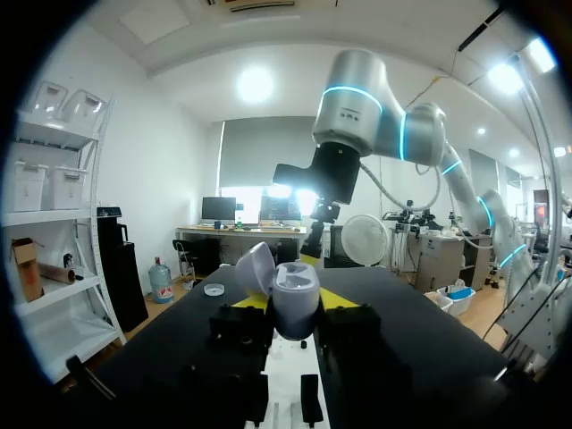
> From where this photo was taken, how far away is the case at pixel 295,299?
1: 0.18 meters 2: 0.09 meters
2: 0.09 meters
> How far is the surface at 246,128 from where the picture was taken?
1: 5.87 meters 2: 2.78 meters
2: 2.78 meters
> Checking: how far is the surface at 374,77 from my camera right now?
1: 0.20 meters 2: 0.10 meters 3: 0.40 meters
1: 0.20 meters
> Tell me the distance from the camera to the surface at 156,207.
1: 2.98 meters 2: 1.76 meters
2: 1.76 meters
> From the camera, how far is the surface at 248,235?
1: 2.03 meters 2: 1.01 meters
1: 2.03 meters
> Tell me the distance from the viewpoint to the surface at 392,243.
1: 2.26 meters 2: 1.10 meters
1: 2.26 meters
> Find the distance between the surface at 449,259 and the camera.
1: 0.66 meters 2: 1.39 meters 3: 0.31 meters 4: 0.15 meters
2: 1.39 meters
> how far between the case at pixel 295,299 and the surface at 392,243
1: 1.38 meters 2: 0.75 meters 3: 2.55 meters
3: 2.55 meters
